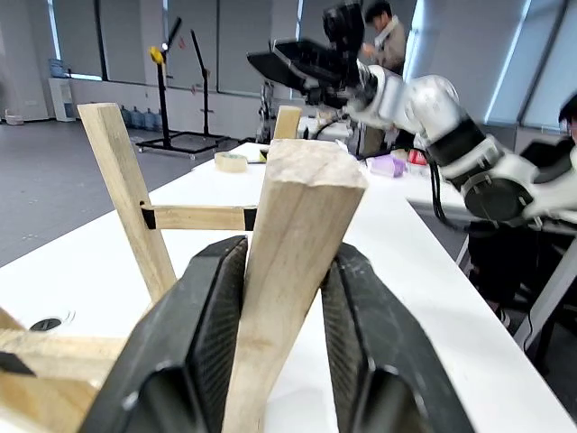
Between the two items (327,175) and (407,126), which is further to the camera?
(407,126)

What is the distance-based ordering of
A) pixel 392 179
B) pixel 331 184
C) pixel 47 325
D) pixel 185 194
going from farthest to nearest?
pixel 392 179
pixel 185 194
pixel 47 325
pixel 331 184

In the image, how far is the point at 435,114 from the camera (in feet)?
1.046

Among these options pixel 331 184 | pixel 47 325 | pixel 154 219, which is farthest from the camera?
pixel 47 325

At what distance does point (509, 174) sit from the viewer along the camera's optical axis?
30.6cm

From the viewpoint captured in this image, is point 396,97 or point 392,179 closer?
point 396,97

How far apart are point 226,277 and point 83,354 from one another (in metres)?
0.096

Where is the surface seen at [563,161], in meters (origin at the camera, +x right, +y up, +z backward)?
(0.295, 0.073, -0.290)

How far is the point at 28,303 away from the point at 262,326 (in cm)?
38.7

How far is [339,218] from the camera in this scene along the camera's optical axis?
0.073 metres

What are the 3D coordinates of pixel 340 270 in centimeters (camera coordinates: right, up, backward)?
(1.4, -1.1, -7.4)

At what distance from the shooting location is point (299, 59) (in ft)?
0.872

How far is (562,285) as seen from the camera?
2.782 feet

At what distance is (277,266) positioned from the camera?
3.18 inches

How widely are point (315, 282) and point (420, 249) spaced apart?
0.556 m

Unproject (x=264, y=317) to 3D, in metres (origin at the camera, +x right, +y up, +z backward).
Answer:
(-0.008, -0.029, -0.092)

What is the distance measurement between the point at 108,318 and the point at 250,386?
276mm

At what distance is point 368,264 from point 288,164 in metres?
0.036

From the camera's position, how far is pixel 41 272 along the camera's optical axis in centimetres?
37.7

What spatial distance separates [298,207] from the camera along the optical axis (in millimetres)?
72

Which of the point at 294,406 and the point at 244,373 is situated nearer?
the point at 244,373

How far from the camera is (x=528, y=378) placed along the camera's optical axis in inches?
12.11

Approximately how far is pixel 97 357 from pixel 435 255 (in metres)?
0.575
